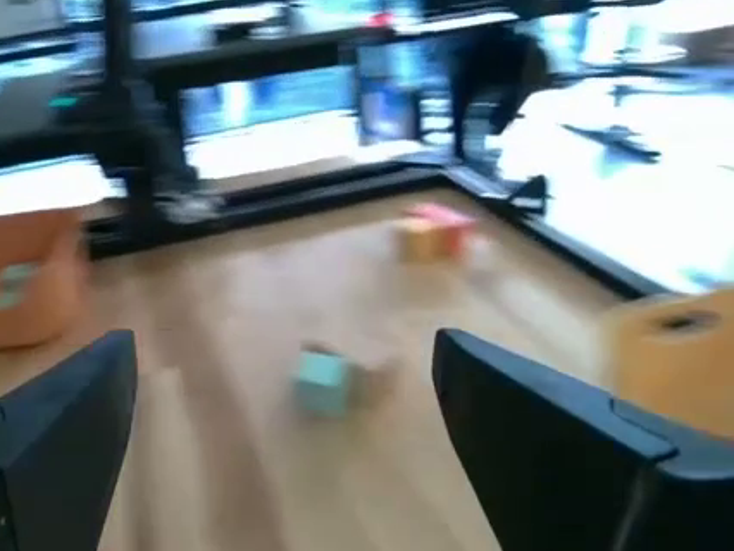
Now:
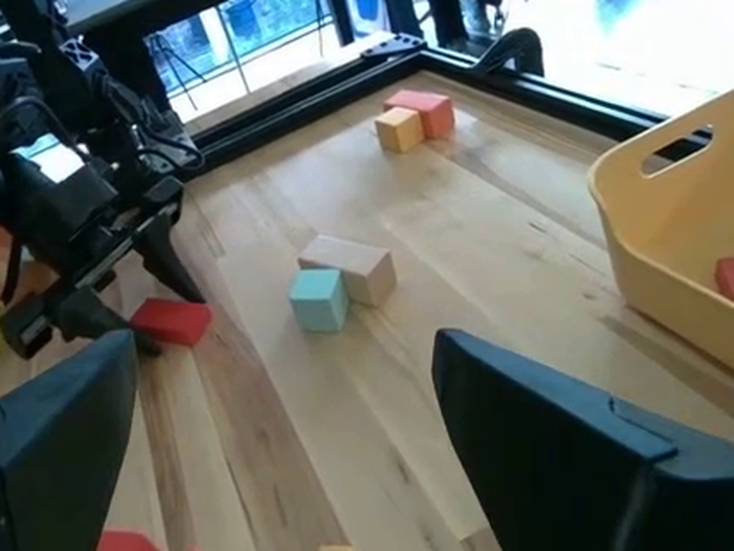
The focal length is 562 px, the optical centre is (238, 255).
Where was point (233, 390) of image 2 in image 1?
[222, 456]
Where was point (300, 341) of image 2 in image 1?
[296, 421]
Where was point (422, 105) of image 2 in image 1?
[440, 222]
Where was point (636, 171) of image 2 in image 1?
[646, 335]
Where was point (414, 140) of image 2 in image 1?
[427, 252]
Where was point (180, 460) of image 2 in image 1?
[158, 517]
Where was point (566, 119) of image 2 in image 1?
[572, 267]
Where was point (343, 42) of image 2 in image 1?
[361, 137]
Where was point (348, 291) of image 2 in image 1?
[352, 383]
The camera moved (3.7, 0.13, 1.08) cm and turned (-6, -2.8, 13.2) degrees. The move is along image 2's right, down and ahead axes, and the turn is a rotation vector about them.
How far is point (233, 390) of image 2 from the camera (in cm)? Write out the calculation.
Match in image 1: (222, 456)
Lens distortion: small
Without the rotation = (222, 456) rotated by (6, 2.8, -13.2) degrees = (288, 388)
Disparity in x = 288 - 233 = 55 px
Pixels from centre = 288 - 238 = 50 px
Depth = (focal length * move right - pixels from centre * move ahead) / disparity = (562 * 3.7 - 50 * 1.08) / 55 = (2079.4 - 54) / 55 = 2025.4 / 55 = 36.8 cm
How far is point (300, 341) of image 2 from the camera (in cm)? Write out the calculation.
Match in image 1: (296, 421)
Lens distortion: small
Without the rotation = (296, 421) rotated by (6, 2.8, -13.2) degrees = (351, 340)
Disparity in x = 351 - 300 = 51 px
Pixels from centre = 351 - 238 = 113 px
Depth = (focal length * move right - pixels from centre * move ahead) / disparity = (562 * 3.7 - 113 * 1.08) / 51 = (2079.4 - 122.04) / 51 = 1957.36 / 51 = 38.4 cm
